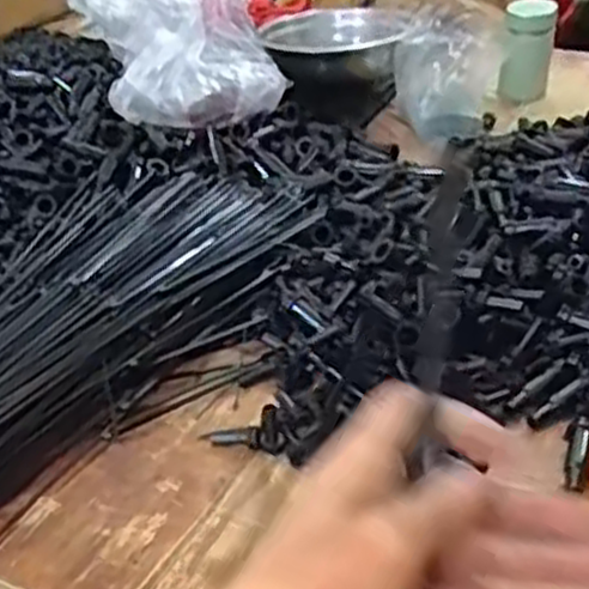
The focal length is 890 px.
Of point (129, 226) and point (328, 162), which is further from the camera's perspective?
point (328, 162)

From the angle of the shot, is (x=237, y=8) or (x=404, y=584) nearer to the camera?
(x=404, y=584)

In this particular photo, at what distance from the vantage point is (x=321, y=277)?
0.79 meters

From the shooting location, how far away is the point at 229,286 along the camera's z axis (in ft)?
2.58

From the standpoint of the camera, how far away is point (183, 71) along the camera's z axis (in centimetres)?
102.2

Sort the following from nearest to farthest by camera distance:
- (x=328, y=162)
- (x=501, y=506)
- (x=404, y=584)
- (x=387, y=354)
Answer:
(x=404, y=584) → (x=501, y=506) → (x=387, y=354) → (x=328, y=162)

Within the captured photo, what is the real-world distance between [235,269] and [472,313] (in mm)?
211

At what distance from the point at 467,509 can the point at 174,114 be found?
0.80 meters

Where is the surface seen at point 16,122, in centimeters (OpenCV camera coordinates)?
(-33.9, -20.8, 110.8)

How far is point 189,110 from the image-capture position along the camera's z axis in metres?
1.02

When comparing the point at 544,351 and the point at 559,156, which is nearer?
the point at 544,351

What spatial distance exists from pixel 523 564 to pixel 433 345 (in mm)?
399

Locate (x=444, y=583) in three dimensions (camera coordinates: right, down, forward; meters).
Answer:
(0.053, 0.102, 0.309)

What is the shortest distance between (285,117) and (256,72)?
0.07 metres

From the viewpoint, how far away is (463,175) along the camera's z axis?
93.3 cm

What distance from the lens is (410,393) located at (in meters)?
0.33

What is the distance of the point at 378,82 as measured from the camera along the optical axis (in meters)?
1.19

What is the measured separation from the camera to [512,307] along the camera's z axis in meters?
0.73

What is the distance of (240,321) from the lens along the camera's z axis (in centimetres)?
78.4

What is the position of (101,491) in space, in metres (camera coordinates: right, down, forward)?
(-0.140, 0.142, 0.634)

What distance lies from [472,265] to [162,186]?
333 mm

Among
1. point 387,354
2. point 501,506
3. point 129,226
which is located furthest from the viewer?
point 129,226

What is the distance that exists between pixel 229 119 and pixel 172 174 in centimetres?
14.9
